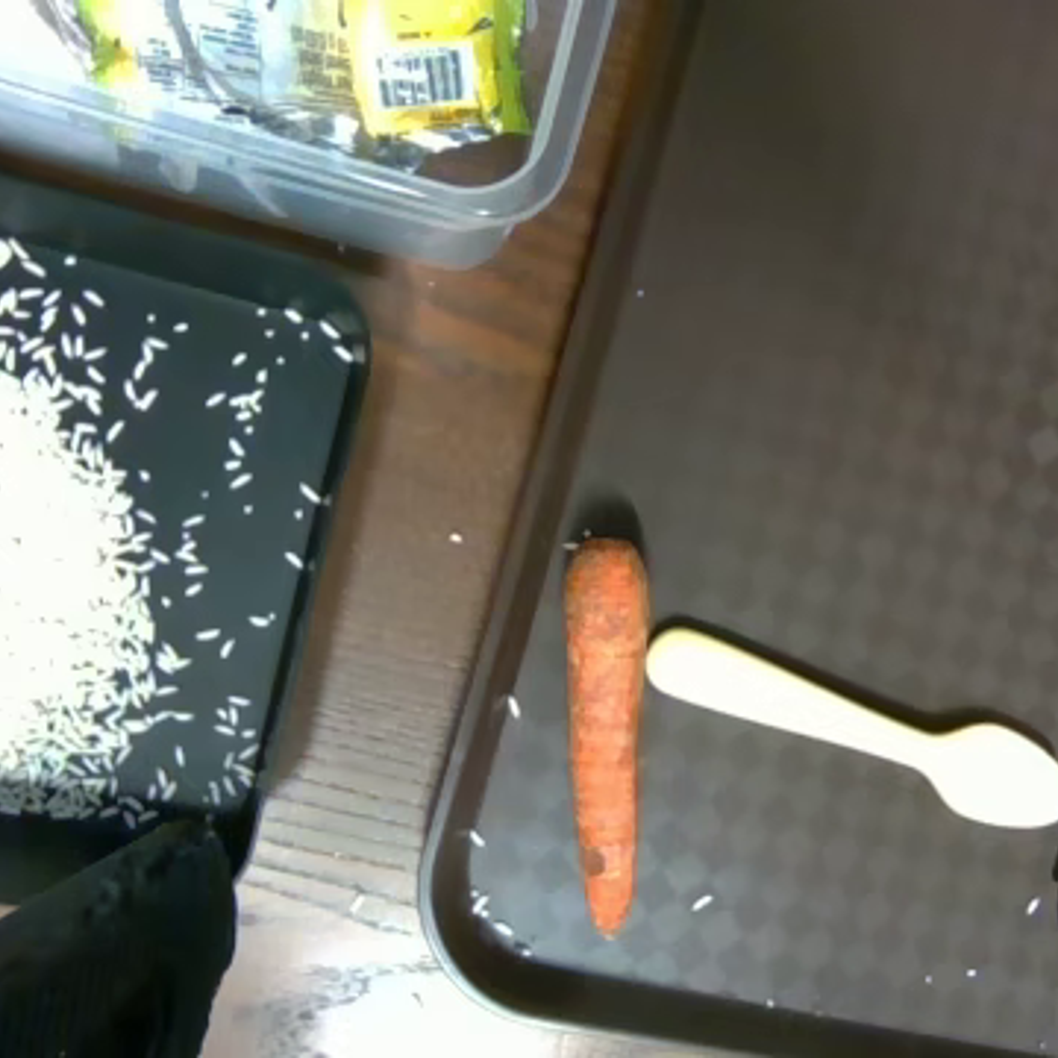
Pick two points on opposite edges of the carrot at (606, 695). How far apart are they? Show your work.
True size ≈ 12.8 cm
Edges: (606, 542), (606, 936)
Size in the image = 936 - 542 = 394 px
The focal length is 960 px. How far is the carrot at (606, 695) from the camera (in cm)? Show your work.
Distance from the camera = focal length * true size / size in the image = 960 * 12.8 / 394 = 31.2 cm
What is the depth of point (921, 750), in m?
0.336
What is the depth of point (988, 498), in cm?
34.2
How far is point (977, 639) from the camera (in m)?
0.342
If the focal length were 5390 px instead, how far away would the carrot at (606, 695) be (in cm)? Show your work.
Distance from the camera = focal length * true size / size in the image = 5390 * 12.8 / 394 = 175.1 cm
